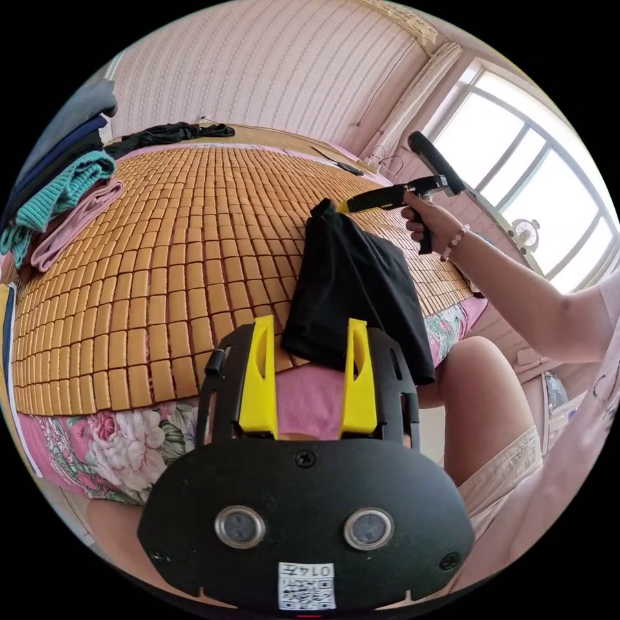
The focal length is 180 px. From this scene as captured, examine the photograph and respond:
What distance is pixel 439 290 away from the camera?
0.446m

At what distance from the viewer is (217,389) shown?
0.070m

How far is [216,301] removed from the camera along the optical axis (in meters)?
0.199

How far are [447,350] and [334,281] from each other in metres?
0.352

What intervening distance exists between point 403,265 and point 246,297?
346mm

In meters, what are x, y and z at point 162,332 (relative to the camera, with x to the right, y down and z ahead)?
(-0.162, 0.018, 0.157)

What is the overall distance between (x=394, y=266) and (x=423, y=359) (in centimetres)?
20.1

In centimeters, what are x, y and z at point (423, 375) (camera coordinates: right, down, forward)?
(16.3, 8.7, 23.0)

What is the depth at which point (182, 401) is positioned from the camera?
13.7 cm

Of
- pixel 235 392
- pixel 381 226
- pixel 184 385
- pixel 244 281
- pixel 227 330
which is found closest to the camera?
pixel 235 392

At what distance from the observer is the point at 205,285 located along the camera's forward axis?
0.204 meters

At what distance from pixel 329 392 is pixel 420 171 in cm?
222.2

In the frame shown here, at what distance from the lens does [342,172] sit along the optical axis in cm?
74.7

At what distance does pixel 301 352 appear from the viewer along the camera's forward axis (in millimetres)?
205

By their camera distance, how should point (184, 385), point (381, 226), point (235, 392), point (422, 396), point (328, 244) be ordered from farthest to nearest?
point (381, 226), point (422, 396), point (328, 244), point (184, 385), point (235, 392)

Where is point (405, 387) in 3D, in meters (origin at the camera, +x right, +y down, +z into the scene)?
(0.043, 0.033, 0.073)

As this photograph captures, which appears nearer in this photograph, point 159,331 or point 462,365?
point 159,331

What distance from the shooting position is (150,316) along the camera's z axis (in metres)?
0.157

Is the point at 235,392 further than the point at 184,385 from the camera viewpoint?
No

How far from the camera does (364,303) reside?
26.2 centimetres

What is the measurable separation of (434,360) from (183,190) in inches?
25.91

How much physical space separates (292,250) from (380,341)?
24.4 centimetres

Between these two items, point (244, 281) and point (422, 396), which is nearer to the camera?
point (244, 281)
